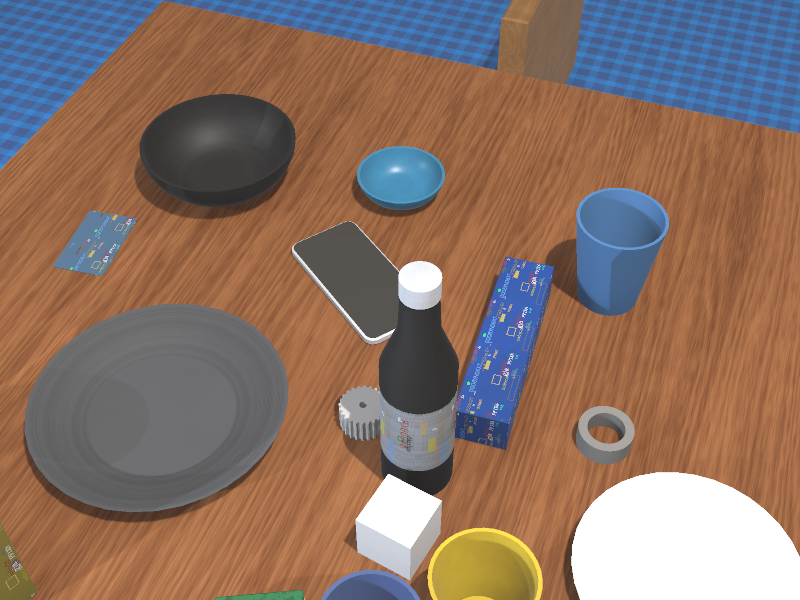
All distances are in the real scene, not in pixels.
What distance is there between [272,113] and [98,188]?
0.668 feet

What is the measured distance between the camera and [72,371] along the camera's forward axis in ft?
3.077

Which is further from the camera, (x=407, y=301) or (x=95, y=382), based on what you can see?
(x=95, y=382)

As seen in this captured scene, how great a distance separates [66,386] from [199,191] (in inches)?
9.39

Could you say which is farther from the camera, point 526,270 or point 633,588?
point 526,270

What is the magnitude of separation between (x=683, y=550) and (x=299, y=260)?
456 mm

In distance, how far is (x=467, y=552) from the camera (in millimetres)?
769

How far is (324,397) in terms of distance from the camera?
3.076 ft

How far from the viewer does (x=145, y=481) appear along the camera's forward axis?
870 mm

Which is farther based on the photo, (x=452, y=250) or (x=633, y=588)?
(x=452, y=250)

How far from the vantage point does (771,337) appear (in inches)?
38.77

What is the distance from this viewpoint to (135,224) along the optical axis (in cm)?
109.2

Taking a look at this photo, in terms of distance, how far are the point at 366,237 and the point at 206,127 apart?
0.796ft

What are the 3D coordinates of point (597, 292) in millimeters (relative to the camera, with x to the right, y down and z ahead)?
(184, -7, 981)

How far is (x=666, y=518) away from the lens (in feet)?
2.776

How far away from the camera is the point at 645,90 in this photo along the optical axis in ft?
8.200

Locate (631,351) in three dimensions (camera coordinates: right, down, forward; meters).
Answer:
(0.214, 0.048, 0.973)
